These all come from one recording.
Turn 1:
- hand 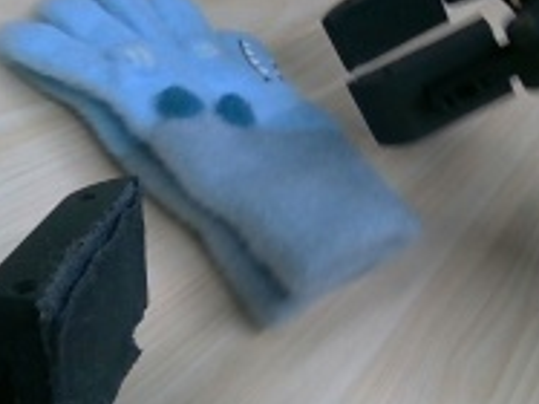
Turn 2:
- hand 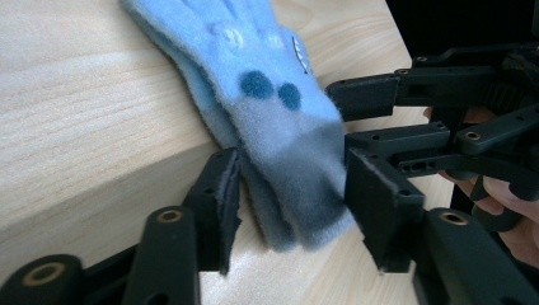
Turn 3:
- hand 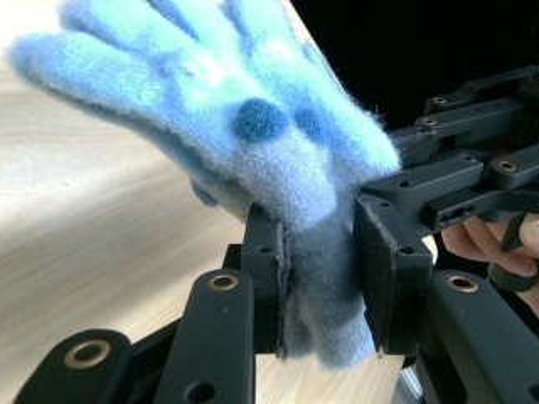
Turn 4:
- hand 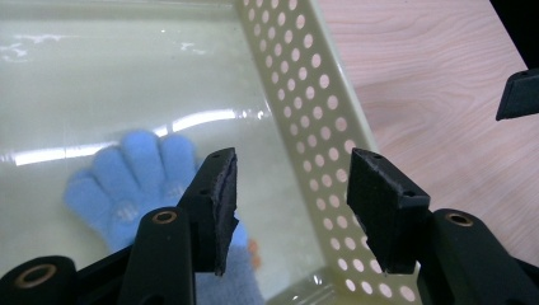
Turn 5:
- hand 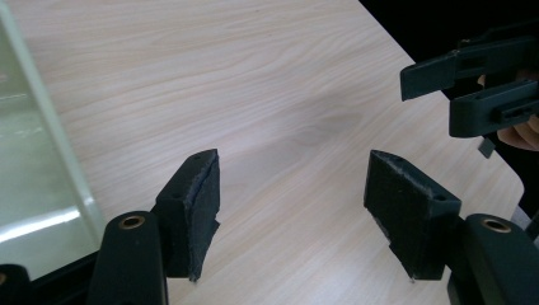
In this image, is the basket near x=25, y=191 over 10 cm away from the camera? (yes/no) Yes.
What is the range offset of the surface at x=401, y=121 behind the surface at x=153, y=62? 10.8 cm.
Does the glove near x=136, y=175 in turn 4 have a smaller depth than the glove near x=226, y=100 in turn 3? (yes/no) No.
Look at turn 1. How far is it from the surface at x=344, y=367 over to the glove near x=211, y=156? 7.3 cm.
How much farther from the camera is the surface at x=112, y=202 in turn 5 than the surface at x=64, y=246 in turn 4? 5.6 cm.
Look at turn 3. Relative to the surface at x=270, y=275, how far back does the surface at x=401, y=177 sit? 2.6 cm.
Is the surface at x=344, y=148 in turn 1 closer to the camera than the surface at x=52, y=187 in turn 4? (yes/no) No.
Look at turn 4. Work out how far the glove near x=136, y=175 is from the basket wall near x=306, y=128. 11.7 cm.
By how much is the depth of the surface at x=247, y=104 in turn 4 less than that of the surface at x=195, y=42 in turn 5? 8.8 cm.
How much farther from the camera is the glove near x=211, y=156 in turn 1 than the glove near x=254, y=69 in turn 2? 7.1 cm.
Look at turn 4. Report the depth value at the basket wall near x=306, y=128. 20.2 cm.
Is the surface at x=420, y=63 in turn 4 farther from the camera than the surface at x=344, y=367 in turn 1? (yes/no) Yes.
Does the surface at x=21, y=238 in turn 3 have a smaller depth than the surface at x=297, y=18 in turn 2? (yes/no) Yes.
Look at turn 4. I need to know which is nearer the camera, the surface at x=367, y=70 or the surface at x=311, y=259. The surface at x=311, y=259.
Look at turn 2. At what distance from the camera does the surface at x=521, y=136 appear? 11.0 cm.
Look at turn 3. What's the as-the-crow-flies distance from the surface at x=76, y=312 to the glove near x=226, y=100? 12.4 cm.
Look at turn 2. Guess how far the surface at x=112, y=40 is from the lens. 9.6 cm.
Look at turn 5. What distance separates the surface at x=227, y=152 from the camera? 26.8 cm.
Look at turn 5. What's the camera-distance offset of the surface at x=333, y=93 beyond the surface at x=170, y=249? 29.7 cm.
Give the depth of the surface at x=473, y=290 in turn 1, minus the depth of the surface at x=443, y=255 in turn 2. 18.0 cm.
